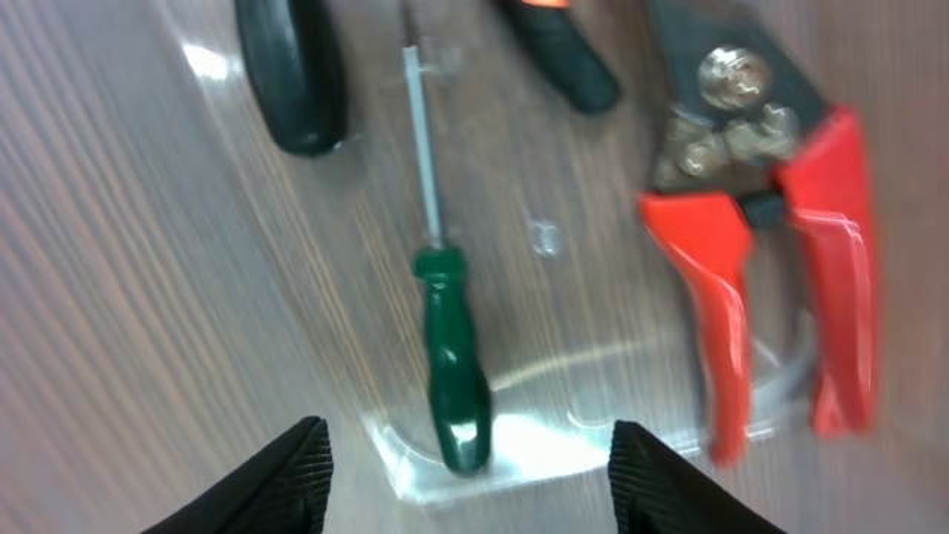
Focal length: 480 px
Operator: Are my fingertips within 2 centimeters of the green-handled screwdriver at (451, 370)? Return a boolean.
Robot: False
